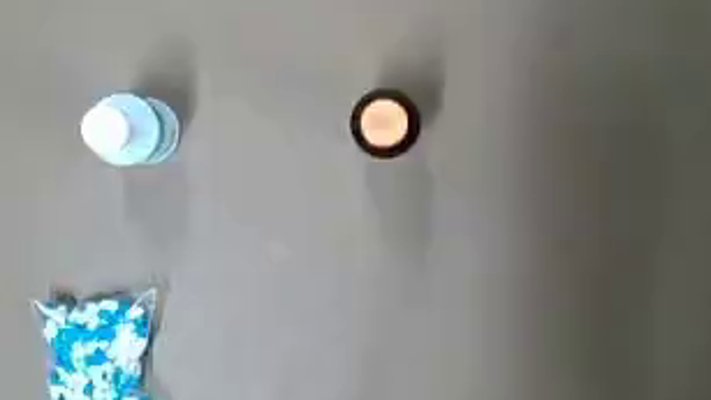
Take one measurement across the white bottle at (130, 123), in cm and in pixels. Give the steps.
Actual span ≈ 4.5 cm
Edges: (130, 93), (130, 165)
Apparent span = 165 - 93 = 72 px
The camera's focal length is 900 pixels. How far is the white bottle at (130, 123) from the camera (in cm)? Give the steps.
Depth = focal length * actual span / apparent span = 900 * 4.5 / 72 = 56.2 cm
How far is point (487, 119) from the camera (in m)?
0.640
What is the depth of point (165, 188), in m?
0.645
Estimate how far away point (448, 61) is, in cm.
63.7
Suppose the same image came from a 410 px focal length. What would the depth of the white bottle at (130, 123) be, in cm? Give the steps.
Depth = focal length * actual span / apparent span = 410 * 4.5 / 72 = 25.6 cm
